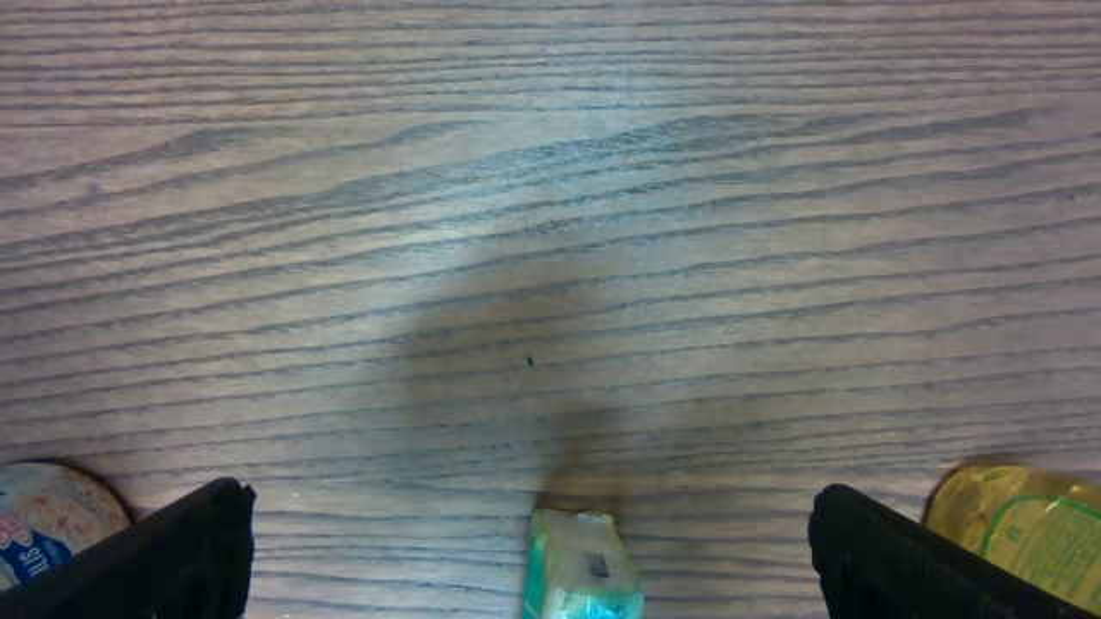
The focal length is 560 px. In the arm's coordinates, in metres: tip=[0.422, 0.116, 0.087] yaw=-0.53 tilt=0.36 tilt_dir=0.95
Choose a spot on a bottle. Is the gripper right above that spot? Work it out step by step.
Bottle: pixel (1019, 513)
Going straight down, the gripper lands at: (537, 392)
Gap right in the picture ≈ 0.141 m
Gap up in the picture ≈ -0.030 m
Picture right, in the arm's axes = (cos(yaw), sin(yaw)) = (cos(-0.53), sin(-0.53)) = (0.863, -0.506)
Picture up, in the arm's axes = (-sin(yaw), cos(yaw)) = (0.506, 0.863)
Move = gap right × picture right + gap up × picture up = 0.141 × (0.863, -0.506) + (-0.030) × (0.506, 0.863) = (0.107, -0.097) m
New position = tip + move = (0.422, 0.116) + (0.107, -0.097) = (0.529, 0.019) m
Distance to move = √(0.107² + (-0.097)²) = 0.144 m
Lined up (within 0.02 m)? 0.144 ≥ 0.02, so no
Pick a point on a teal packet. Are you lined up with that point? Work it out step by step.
Teal packet: pixel (582, 578)
Going straight down, the gripper lands at: (537, 392)
Gap right in the picture ≈ 0.012 m
Gap up in the picture ≈ -0.040 m
Picture right, in the arm's axes = (cos(yaw), sin(yaw)) = (cos(-0.53), sin(-0.53)) = (0.863, -0.506)
Picture up, in the arm's axes = (-sin(yaw), cos(yaw)) = (0.506, 0.863)
Move = gap right × picture right + gap up × picture up = 0.012 × (0.863, -0.506) + (-0.040) × (0.506, 0.863) = (-0.010, -0.041) m
New position = tip + move = (0.422, 0.116) + (-0.010, -0.041) = (0.412, 0.075) m
Distance to move = √((-0.010)² + (-0.041)²) = 0.042 m
Lined up (within 0.02 m)? 0.042 ≥ 0.02, so no
